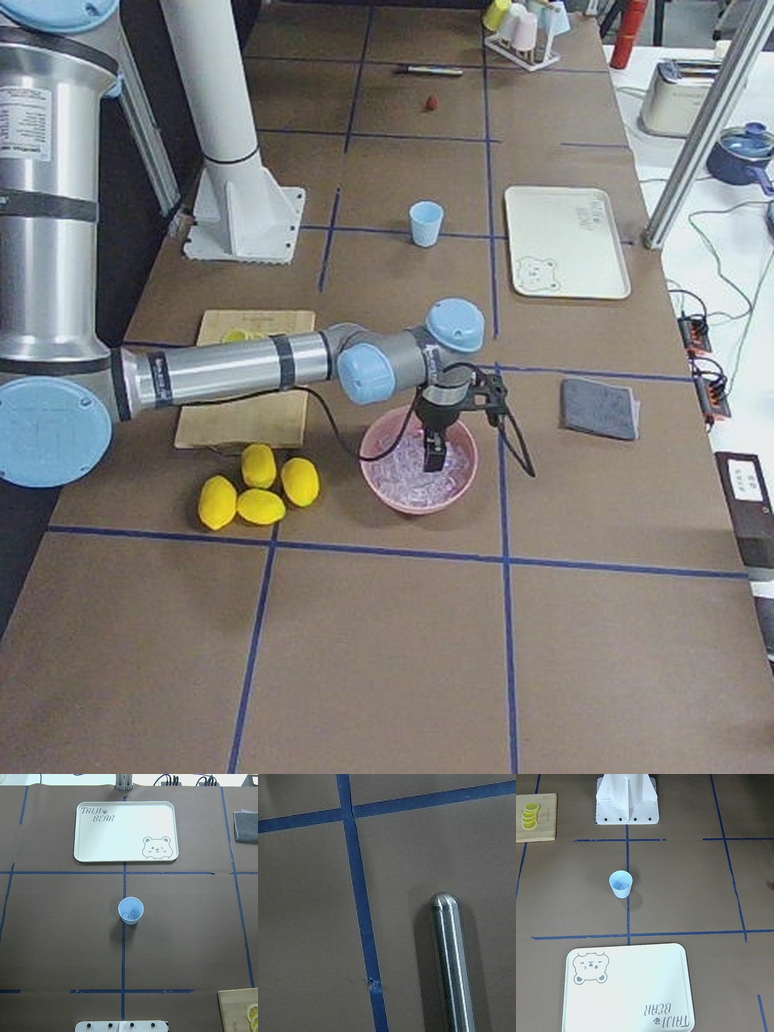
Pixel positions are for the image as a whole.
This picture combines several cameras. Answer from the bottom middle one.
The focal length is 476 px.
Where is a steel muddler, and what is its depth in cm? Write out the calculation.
Location: (458, 990)
Edge pixels: (444, 989), (469, 986)
Size in pixels = √((469 - 444)² + (989 - 986)²) = 25 px
True size ≈ 1.9 cm
Distance = focal length · true size / size in pixels = 476 · 1.9 / 25 = 36.2 cm
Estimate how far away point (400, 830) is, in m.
0.366
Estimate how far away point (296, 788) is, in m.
0.368
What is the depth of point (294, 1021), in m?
0.366
